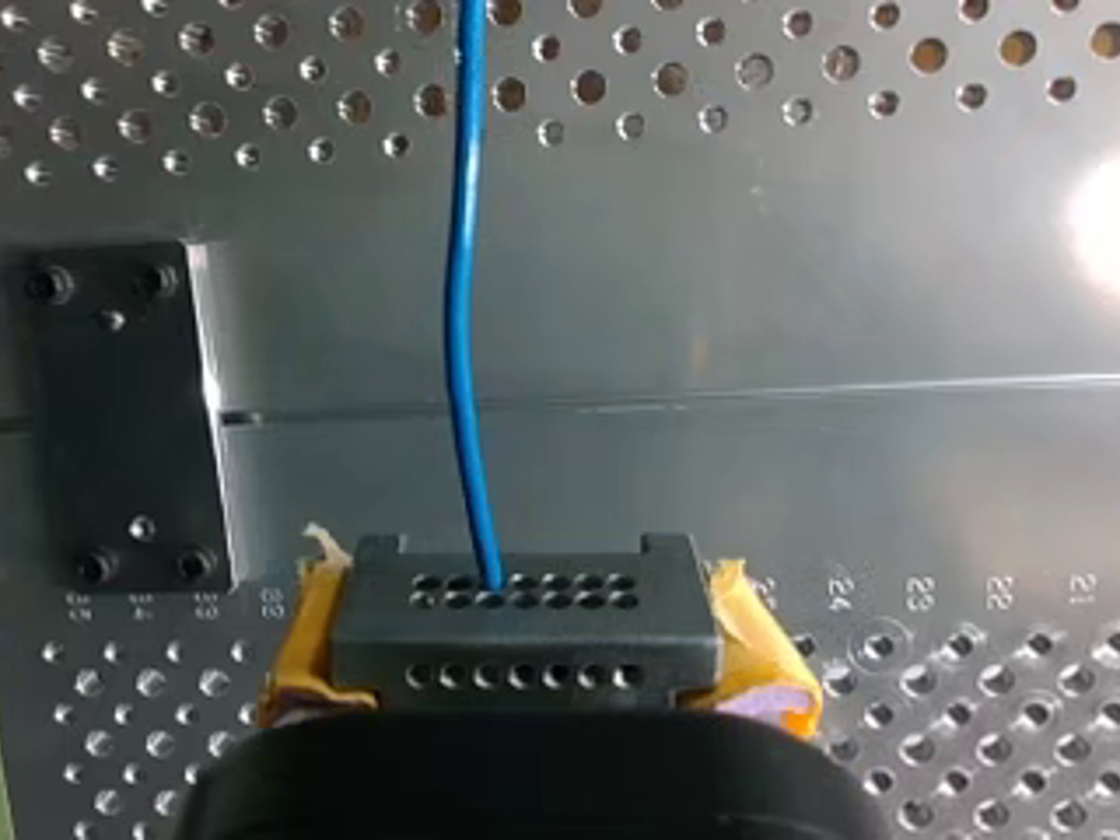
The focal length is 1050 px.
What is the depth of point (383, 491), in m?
0.294
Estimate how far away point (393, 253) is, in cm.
27.8
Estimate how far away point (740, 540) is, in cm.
28.3
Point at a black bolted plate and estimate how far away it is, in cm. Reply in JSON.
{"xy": [127, 421], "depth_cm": 29.6}
